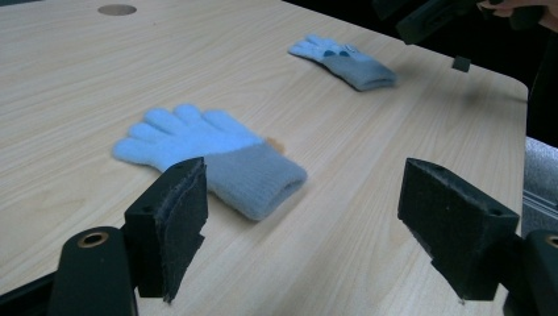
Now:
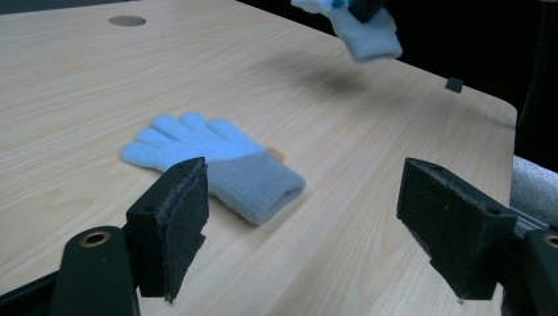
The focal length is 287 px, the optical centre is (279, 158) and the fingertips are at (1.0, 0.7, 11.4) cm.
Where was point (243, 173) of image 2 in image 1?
[240, 166]
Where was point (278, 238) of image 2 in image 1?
[280, 234]
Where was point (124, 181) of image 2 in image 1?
[117, 179]
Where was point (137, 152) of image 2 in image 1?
[129, 148]
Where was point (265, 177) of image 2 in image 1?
[264, 170]
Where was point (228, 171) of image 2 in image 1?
[225, 165]
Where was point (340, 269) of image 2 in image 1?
[346, 264]
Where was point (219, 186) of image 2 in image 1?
[215, 181]
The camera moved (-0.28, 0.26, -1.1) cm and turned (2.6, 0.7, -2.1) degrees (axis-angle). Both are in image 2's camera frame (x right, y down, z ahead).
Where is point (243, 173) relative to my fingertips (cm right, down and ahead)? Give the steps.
Match in image 1: (240, 166)
Lens distortion: small
Without the rotation = (240, 166) rotated by (-2.6, -0.7, 2.1) degrees = (236, 178)
Disparity in x = 236 − 243 = -7 px, too small to triangulate
Depth by eye ≈ 19.4 cm
Right of the camera = (x − centre x) × depth ÷ focal length = (243 − 279) × 19.4 ÷ 287 = -2.4 cm
Down from the camera = (y − centre y) × depth ÷ focal length = (173 − 158) × 19.4 ÷ 287 = 1.0 cm
From the fingertips = (right, down, depth) − fingertips = (-2.4, 1.0, 19.4) − (1.0, 0.7, 11.4) = (-3.4, 0.3, 8.0) cm
Between the fingers? no
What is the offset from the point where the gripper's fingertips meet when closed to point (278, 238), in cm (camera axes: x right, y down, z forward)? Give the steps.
Match in image 1: (280, 234)
Lens distortion: small
Without the rotation = (280, 234) rotated by (-2.6, -0.7, 2.1) degrees = (273, 248)
Disparity in y = 248 − 238 = 10 px
Pixels from centre = 248 − 158 = 90 px
Depth = (focal length × move down − pixels from centre × move ahead) ÷ disparity = (287 × 0.26 − 90 × (-1.1)) ÷ 10 = (74.62 − (-99)) ÷ 10 = 173.62 ÷ 10 = 17.4 cm
Right of the camera = (x − centre x) × depth ÷ focal length = (278 − 279) × 17.4 ÷ 287 = -0.1 cm
Down from the camera = (y − centre y) × depth ÷ focal length = (238 − 158) × 17.4 ÷ 287 = 4.9 cm
From the fingertips = (right, down, depth) − fingertips = (-0.1, 4.9, 17.4) − (1.0, 0.7, 11.4) = (-1.1, 4.2, 6.0) cm
Between the fingers? no
